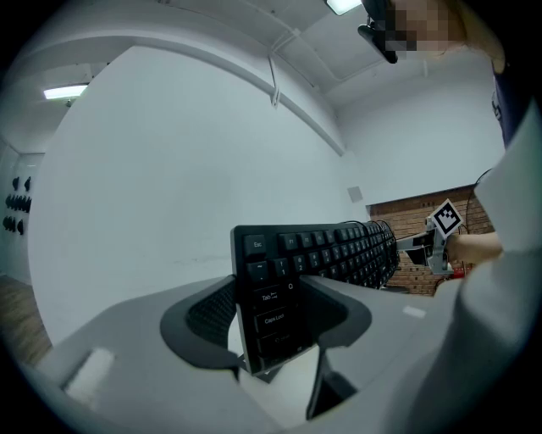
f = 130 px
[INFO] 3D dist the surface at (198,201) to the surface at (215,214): 3 in.
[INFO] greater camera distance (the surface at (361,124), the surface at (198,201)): The surface at (361,124).
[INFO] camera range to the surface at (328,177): 44 in.
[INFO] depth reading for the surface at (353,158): 61 in.
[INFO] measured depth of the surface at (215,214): 17 in.
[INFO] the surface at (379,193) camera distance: 52 in.
